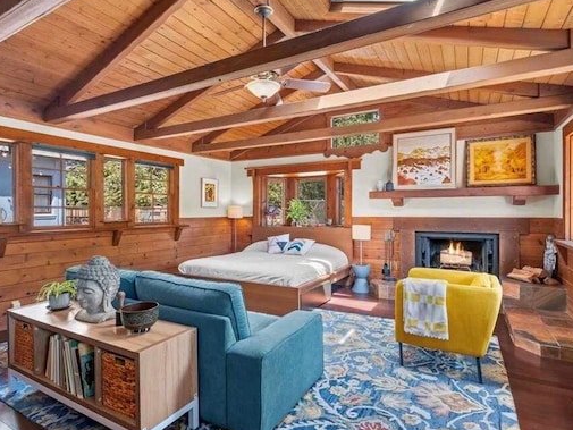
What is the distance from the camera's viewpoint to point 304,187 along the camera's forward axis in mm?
6723

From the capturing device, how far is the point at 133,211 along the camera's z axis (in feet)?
17.0

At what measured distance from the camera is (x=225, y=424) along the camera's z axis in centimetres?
208

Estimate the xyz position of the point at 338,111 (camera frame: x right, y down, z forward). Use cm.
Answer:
(86, -172, 567)

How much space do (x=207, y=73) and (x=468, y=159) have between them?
4000 mm

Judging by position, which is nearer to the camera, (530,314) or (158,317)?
(158,317)

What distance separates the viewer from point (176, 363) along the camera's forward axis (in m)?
1.97

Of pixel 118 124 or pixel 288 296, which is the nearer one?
pixel 288 296

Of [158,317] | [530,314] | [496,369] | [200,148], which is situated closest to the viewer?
[158,317]

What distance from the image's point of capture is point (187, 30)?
11.8 feet

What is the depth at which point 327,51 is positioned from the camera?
2377mm

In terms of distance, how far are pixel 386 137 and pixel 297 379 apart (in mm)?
4316

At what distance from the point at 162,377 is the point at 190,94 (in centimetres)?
400

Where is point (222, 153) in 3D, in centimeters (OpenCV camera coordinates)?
(-131, -126, 696)

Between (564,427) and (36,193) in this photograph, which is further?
(36,193)

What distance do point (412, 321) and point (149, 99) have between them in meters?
3.21

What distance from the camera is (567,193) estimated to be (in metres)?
4.10

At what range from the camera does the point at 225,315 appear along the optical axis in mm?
2084

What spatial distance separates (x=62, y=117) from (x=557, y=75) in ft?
17.7

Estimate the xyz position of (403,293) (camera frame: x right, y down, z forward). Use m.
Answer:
(0.98, 0.66, 2.92)

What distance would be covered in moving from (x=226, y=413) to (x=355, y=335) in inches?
77.8

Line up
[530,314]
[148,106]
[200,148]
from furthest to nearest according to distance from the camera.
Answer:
[200,148] → [148,106] → [530,314]

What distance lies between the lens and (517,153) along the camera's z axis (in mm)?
4759
